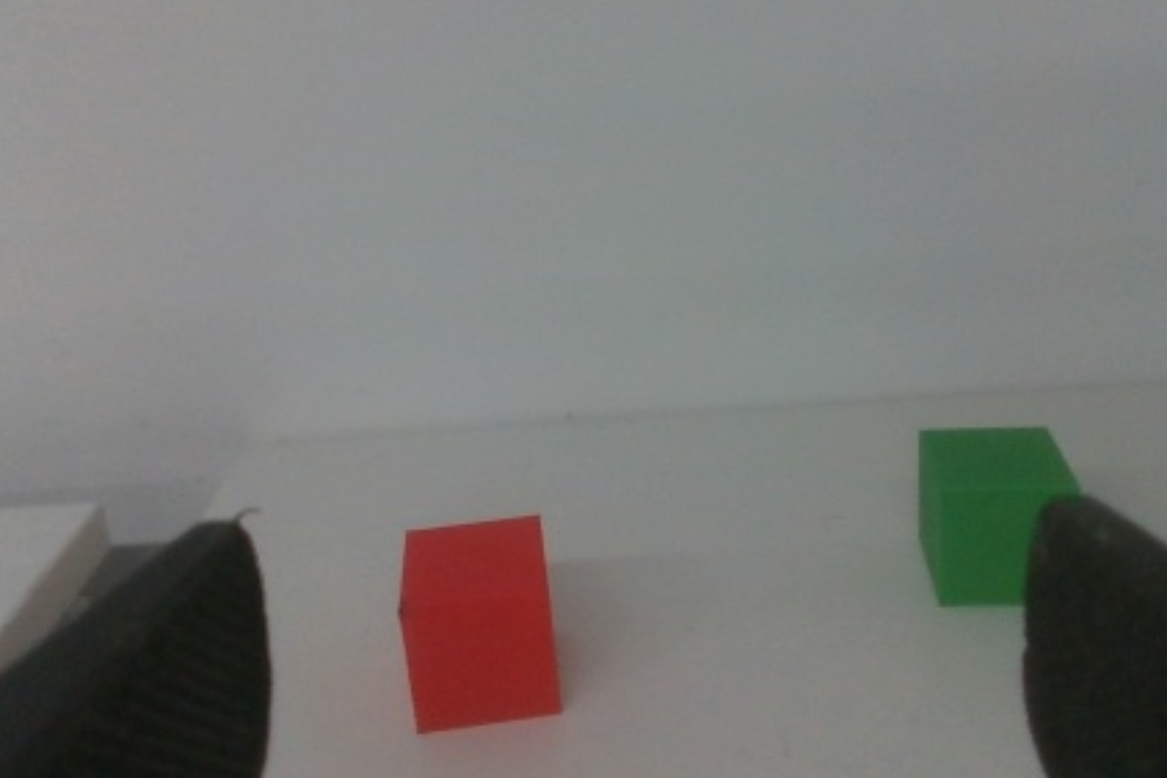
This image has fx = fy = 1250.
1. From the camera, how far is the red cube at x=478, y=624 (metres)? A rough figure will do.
Along the camera's viewing axis, the red cube at x=478, y=624 is 0.42 m out.
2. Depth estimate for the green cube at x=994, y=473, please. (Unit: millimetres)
The green cube at x=994, y=473 sits 475 mm from the camera.
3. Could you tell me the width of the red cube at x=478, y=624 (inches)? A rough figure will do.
The width across the red cube at x=478, y=624 works out to 2 in.
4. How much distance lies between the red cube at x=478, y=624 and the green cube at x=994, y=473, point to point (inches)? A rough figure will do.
The red cube at x=478, y=624 and the green cube at x=994, y=473 sit about 8 in from each other.
